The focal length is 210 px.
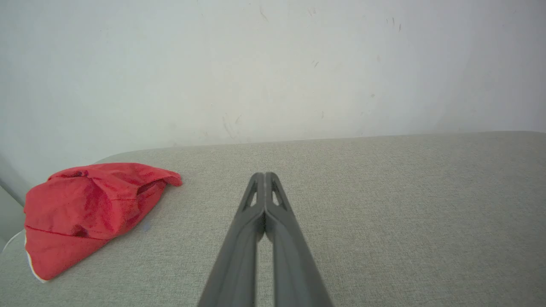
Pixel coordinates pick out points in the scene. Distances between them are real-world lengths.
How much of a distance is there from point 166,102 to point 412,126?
2.232ft

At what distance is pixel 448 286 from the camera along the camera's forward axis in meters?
0.191

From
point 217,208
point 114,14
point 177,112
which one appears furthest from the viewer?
point 177,112

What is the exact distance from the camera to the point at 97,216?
0.241 metres

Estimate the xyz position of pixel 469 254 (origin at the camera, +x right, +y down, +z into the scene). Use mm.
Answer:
(211, 99, 212)

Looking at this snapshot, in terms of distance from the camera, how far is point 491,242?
0.220m

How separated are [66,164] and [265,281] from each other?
795 millimetres

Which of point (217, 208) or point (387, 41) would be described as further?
point (387, 41)

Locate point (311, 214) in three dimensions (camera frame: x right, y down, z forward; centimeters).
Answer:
(4.9, 6.6, 26.6)

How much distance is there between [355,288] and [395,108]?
51.4 cm

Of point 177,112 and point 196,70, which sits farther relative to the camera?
point 177,112

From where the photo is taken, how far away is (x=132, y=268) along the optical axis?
0.736 ft

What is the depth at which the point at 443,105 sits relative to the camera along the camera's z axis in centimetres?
55.2

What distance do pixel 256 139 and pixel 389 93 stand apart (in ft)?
1.228

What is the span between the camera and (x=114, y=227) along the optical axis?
24.0 cm

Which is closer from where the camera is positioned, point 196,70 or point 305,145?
point 305,145

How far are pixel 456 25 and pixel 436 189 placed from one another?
0.414m

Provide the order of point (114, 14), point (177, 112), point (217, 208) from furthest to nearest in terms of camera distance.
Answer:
1. point (177, 112)
2. point (114, 14)
3. point (217, 208)

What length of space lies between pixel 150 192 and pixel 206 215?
90 mm

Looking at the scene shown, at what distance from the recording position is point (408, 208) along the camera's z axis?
26.6 centimetres

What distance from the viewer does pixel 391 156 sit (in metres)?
0.369

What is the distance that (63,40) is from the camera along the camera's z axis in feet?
1.425

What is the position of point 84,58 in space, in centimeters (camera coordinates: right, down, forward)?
(-43.8, -24.3, 46.0)
